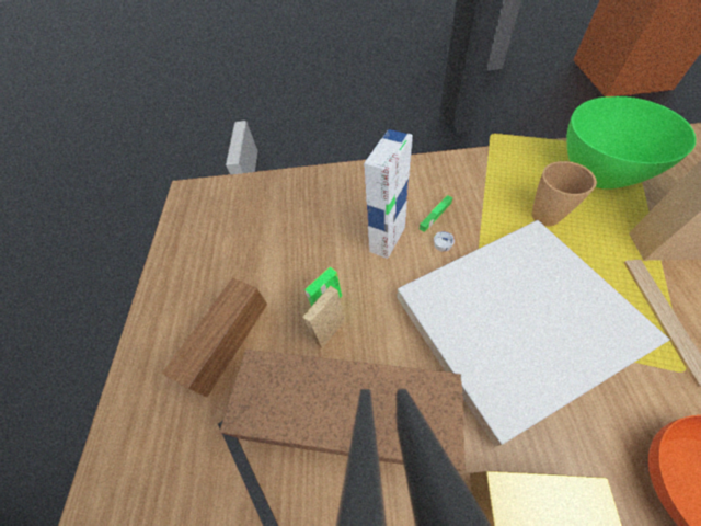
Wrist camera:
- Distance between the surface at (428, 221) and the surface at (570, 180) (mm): 224 millimetres
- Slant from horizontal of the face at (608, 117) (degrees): 70 deg
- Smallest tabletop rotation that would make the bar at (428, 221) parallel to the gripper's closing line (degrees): 49 deg
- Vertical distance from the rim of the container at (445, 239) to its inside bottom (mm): 11 millimetres
